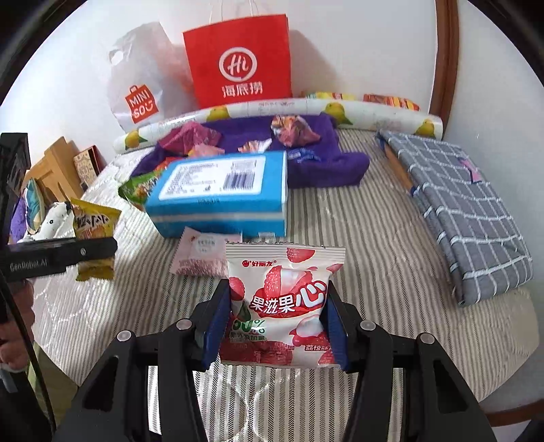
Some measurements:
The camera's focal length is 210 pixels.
The white-and-pink lychee jelly packet at pixel (282, 302) is how far from point (221, 393)? In inches, please. 4.4
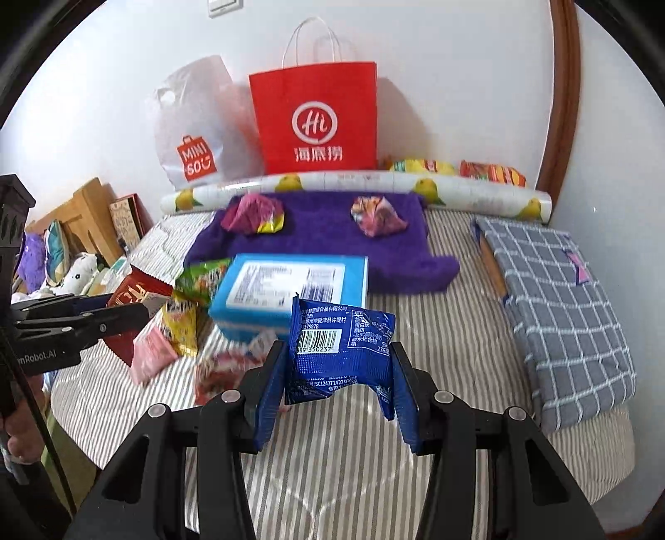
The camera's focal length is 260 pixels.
The pink packet at pixel (152, 353) is how far from the blue snack packet at pixel (341, 349)? In inches, please. 10.4
